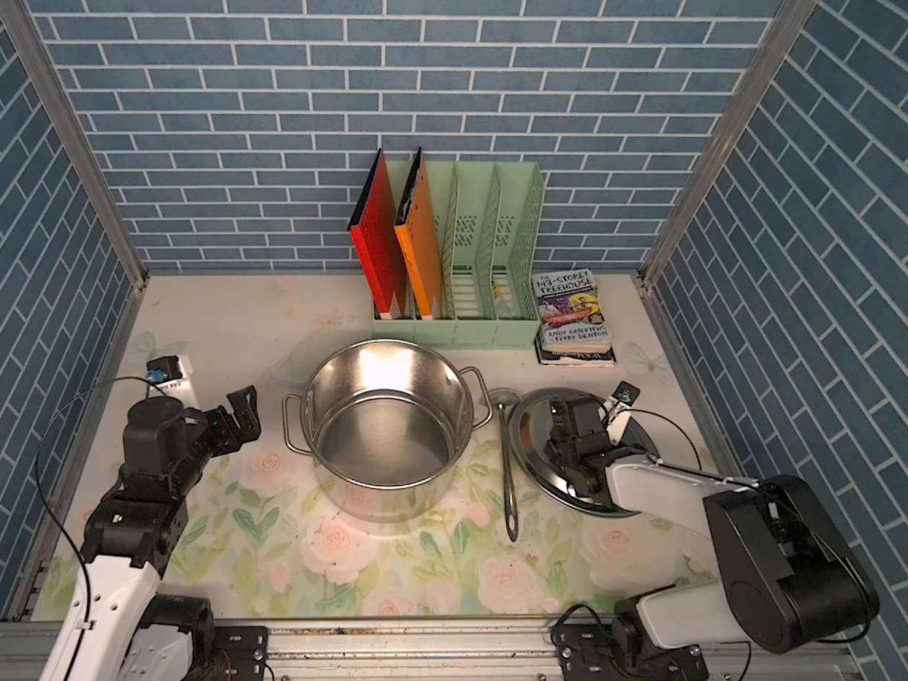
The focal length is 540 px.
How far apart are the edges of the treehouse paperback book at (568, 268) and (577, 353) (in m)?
0.21
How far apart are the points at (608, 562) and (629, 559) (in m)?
0.04
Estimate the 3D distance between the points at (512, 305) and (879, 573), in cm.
69.7
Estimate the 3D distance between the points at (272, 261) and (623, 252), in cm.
81.3
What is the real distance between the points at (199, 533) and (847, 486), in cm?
95.7
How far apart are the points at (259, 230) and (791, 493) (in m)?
1.00
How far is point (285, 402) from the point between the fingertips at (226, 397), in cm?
8.9
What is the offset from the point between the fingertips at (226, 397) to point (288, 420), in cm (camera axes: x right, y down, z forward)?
8.7, 3.6, 1.9
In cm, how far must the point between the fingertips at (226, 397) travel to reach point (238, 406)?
9.6
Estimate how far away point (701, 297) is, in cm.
109.5
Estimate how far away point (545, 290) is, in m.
1.15
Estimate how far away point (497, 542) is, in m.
0.85
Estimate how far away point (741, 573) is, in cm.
46.0
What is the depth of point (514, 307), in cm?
117.0
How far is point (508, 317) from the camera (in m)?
1.14
